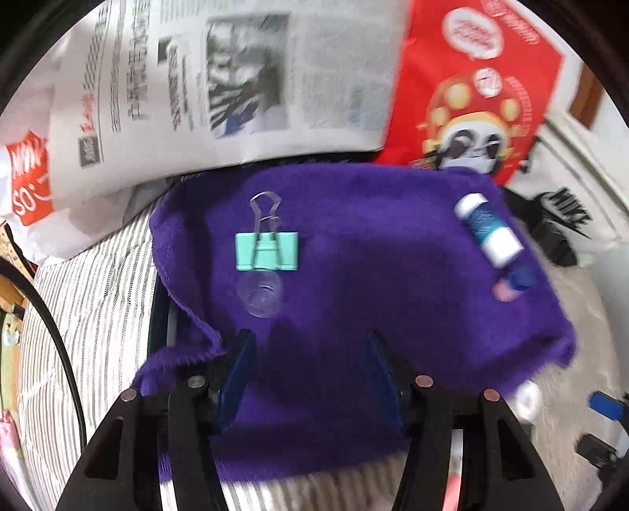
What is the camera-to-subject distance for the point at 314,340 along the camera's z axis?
0.471 feet

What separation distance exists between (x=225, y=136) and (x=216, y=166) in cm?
2.4

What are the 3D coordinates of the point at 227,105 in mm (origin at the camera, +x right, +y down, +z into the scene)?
(-61, -123, 139)

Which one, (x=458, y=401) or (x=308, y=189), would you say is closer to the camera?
(x=458, y=401)

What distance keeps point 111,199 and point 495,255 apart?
348 millimetres

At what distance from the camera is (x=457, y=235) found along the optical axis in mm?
202

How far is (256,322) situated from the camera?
5.80 inches

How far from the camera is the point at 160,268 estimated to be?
5.08 inches

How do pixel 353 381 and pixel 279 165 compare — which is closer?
pixel 353 381

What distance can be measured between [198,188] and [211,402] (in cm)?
16.4

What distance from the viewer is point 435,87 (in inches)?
5.66

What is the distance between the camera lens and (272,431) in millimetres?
112

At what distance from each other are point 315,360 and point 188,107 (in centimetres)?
19.3

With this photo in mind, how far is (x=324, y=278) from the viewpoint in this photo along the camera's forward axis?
16.7cm

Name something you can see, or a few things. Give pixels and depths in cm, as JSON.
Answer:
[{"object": "purple towel", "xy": [373, 275], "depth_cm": 17.1}]

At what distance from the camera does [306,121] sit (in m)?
0.17

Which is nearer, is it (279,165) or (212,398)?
(212,398)

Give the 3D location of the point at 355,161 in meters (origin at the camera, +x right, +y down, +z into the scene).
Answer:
(0.043, -0.106, 0.213)
